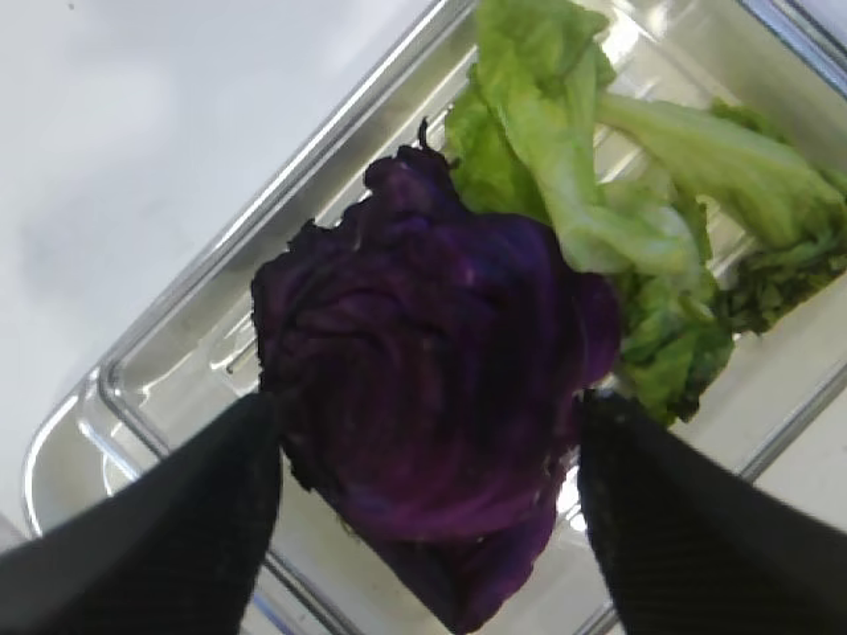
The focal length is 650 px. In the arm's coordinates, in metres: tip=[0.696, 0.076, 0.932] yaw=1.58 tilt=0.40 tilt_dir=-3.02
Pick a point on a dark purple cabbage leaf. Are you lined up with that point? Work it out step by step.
Dark purple cabbage leaf: at (430, 331)
Where the gripper would land: (435, 399)
Offset right in the image ≈ -0.001 m
Offset up in the image ≈ 0.018 m
Image right, in the arm's axes = (cos(yaw), sin(yaw)) = (cos(1.58), sin(1.58)) = (-0.009, 1.000)
Image up, in the arm's axes = (-sin(yaw), cos(yaw)) = (-1.000, -0.009)
Move = offset right × image right + offset up × image up = -0.001 × (-0.009, 1.000) + 0.018 × (-1.000, -0.009) = (-0.018, -0.001) m
Goal = tip + move = (0.696, 0.076) + (-0.018, -0.001) = (0.678, 0.075) m
Distance to move = √((-0.018)² + (-0.001)²) = 0.018 m
Lined up (within 0.02 m)? 0.018 < 0.02, so yes
